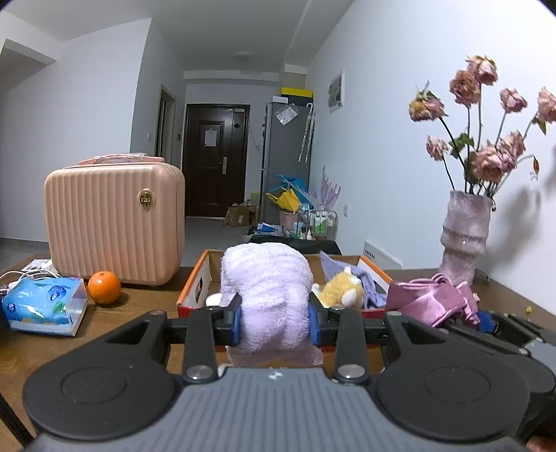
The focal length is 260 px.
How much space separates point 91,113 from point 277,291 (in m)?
3.05

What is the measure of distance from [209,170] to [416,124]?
13.215 feet

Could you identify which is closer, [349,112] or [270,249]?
[270,249]

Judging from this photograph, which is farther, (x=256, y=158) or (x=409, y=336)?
(x=256, y=158)

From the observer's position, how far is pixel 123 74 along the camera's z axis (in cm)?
200.4

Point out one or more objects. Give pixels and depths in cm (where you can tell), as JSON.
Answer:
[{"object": "orange-rimmed cardboard box", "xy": [195, 278], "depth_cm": 37.8}, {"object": "pink ribbed suitcase", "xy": [115, 218], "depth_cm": 40.4}, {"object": "yellow plush toy", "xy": [338, 290], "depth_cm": 33.5}, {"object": "blue tissue pack", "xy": [43, 306]}, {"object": "fluffy lilac towel", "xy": [267, 278], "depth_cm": 13.7}, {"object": "lavender cloth", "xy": [368, 282], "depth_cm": 36.5}]

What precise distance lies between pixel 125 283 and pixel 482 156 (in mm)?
740

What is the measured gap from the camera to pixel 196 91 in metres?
4.07

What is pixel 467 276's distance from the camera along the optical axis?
1.718 feet

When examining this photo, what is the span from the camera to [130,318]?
13.88 inches

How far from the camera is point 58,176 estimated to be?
0.36 m

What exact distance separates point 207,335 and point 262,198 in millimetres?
3044

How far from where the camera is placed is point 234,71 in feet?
12.63

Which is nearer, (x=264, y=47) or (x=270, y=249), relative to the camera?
(x=270, y=249)

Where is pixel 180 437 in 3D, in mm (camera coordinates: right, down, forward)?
(-18, 39, 36)

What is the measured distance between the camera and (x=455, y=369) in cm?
5.1

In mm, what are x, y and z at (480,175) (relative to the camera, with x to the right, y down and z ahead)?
(395, -111, 380)

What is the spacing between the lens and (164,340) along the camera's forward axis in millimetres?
84
